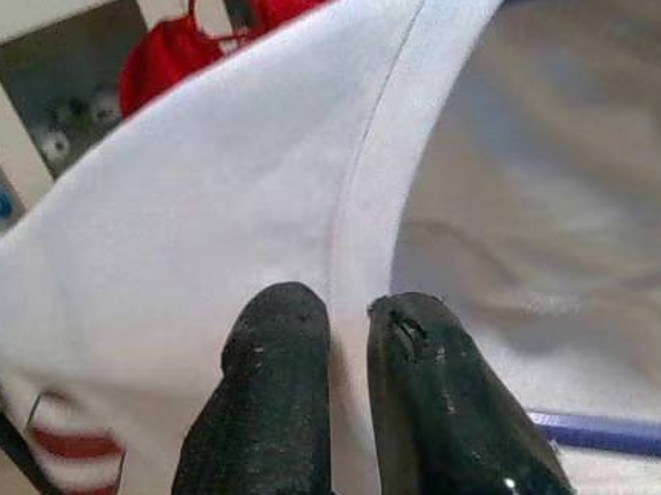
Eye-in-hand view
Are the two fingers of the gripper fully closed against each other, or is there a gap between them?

Slightly open, with a gap.

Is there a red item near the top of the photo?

Yes.

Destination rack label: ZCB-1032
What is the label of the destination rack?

The destination rack label is ZCB-1032.

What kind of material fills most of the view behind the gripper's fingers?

Pale fabric.

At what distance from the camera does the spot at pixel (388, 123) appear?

0.109 m

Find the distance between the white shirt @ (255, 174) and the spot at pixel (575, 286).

0.085 m

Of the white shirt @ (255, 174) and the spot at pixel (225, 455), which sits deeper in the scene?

the white shirt @ (255, 174)

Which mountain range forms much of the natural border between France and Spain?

The Pyrenees.

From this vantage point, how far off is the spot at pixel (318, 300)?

0.091 m

